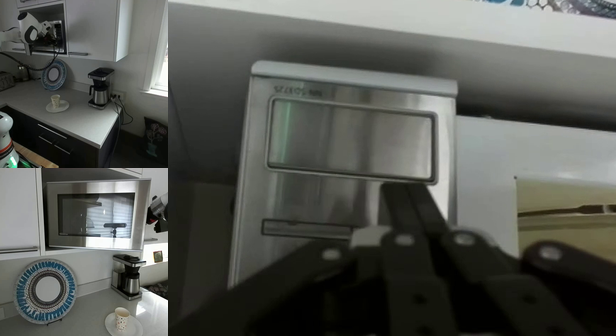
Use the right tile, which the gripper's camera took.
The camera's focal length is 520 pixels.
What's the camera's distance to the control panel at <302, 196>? That's 19.8 centimetres.
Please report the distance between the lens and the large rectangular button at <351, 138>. Around 20.7 centimetres.
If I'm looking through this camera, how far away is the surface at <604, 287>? About 11.7 centimetres from the camera.
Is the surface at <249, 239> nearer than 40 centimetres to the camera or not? yep
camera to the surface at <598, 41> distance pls Somewhere near 23.7 centimetres.
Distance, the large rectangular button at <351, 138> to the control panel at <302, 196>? ~3.0 centimetres
